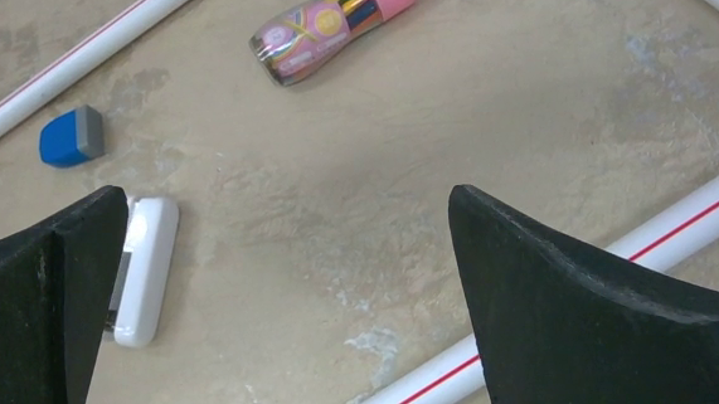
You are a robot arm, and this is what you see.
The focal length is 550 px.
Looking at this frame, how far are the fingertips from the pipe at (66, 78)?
~40.1 cm
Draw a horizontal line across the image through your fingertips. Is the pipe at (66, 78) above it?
yes
